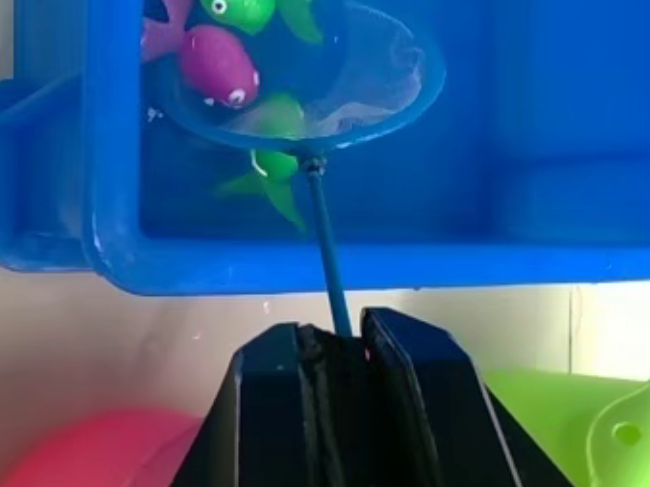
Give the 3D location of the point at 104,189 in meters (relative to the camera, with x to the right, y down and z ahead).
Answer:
(-0.037, -0.009, 0.126)

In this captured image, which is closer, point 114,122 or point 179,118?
point 114,122

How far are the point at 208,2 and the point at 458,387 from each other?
15.4cm

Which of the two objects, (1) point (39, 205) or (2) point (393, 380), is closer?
(2) point (393, 380)

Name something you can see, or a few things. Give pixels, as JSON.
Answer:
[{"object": "net", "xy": [302, 74]}]

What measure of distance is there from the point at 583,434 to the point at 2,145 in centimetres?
17.6

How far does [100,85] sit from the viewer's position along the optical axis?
0.12 m

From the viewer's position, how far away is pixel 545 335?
0.33 m

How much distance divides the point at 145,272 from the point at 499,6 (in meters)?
0.19

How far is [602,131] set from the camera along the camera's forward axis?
9.86 inches

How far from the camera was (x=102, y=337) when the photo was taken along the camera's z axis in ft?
0.65

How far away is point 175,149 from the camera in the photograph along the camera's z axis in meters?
0.20

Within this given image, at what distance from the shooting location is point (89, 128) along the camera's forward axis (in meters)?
0.12

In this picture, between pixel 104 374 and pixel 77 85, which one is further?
pixel 104 374

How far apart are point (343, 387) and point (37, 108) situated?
107 mm

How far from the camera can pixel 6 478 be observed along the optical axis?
0.591 ft

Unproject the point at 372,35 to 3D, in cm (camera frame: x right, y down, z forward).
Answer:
(1.3, -5.8, 21.3)

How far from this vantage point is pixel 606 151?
25.0cm
